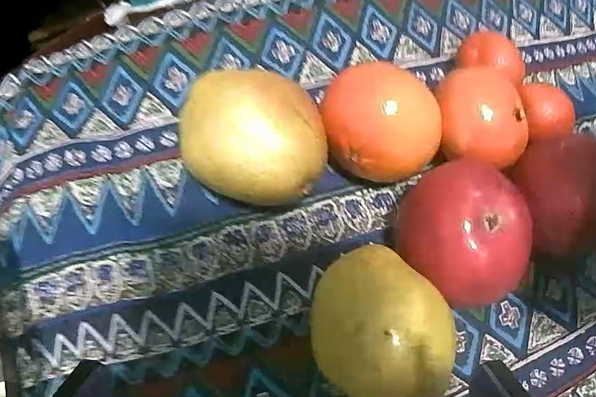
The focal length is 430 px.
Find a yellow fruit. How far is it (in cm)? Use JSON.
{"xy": [383, 330], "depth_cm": 15.9}
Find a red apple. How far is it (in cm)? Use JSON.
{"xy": [465, 219], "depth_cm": 17.8}
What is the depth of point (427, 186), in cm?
19.1
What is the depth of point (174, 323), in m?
0.211
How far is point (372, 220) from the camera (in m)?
0.239
